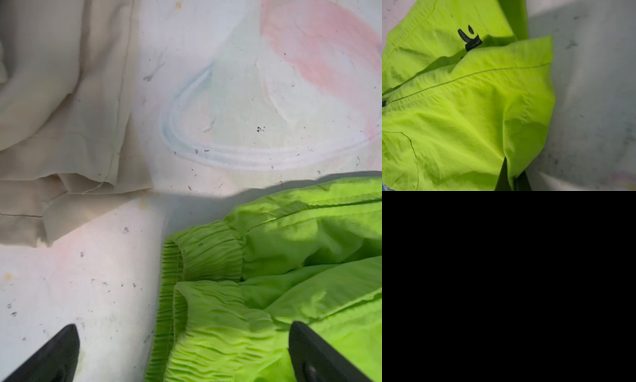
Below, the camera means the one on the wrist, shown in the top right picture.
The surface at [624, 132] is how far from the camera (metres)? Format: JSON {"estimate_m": 0.059}
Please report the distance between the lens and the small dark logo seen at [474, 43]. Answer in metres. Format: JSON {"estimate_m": 0.097}
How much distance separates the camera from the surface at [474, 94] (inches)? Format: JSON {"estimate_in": 3.8}
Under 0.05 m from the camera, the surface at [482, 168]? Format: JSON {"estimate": false}
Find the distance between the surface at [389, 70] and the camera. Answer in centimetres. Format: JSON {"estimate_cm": 17.9}
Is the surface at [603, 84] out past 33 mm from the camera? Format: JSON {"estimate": true}
